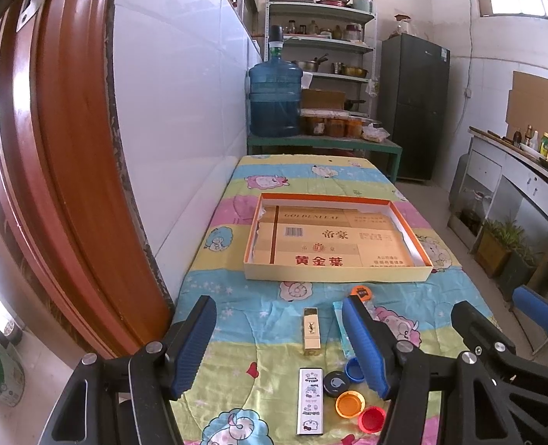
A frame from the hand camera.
the surface at (259, 124) observed depth - 112.5 centimetres
estimated 3D distance, the surface at (314, 128) to the surface at (365, 265) - 96.0 centimetres
distance from camera to the surface at (307, 207) - 52.2 centimetres
depth margin the surface at (212, 267) over the surface at (324, 312) - 7.1 centimetres
